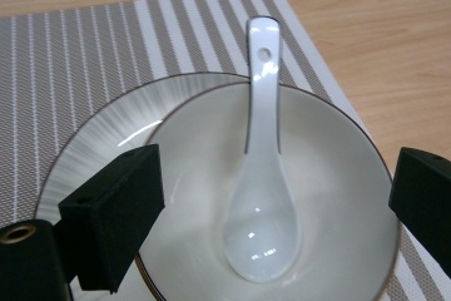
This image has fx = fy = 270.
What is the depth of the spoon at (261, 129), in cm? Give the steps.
Physical span ≈ 13.4 cm
Endpoints: (261, 18), (261, 281)
Span in the image = 281 − 18 = 263 px
Distance from the camera = focal length × physical span ÷ span in the image = 270 × 13.4 ÷ 263 = 13.8 cm
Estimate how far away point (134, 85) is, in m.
0.22
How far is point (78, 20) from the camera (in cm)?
24.3
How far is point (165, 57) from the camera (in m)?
0.23
